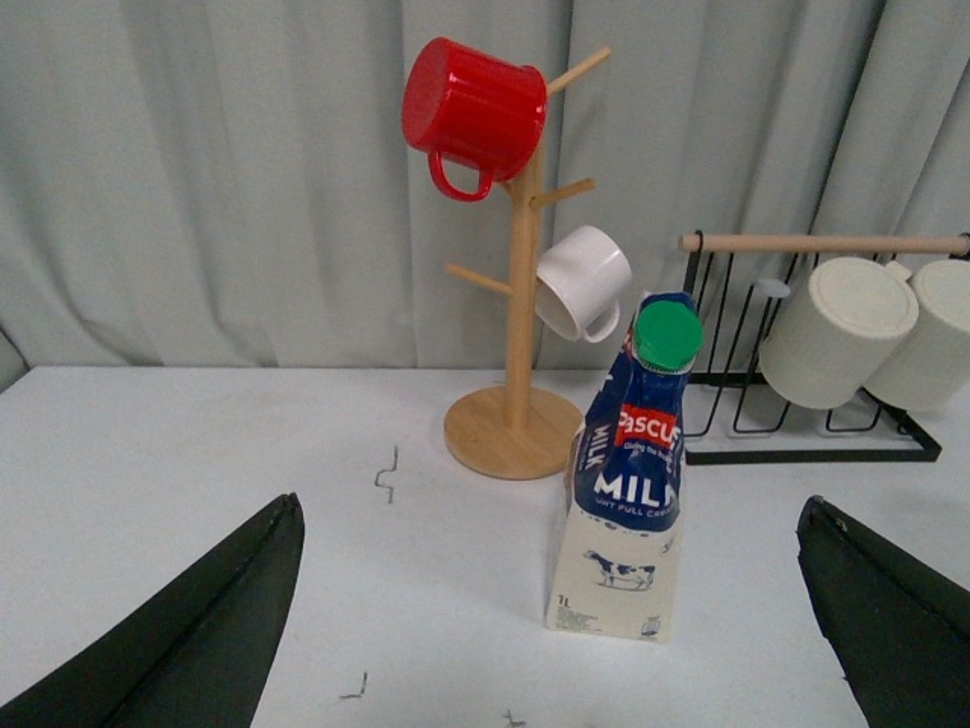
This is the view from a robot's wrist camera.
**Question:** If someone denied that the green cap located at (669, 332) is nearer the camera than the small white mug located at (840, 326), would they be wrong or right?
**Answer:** wrong

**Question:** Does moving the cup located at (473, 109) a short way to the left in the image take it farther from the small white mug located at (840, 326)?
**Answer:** yes

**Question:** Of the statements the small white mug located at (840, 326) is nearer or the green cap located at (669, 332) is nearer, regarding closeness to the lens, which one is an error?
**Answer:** the small white mug is nearer

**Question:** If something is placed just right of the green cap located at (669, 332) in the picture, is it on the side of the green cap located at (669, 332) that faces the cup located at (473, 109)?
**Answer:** no

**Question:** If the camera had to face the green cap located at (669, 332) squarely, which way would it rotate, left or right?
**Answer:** right

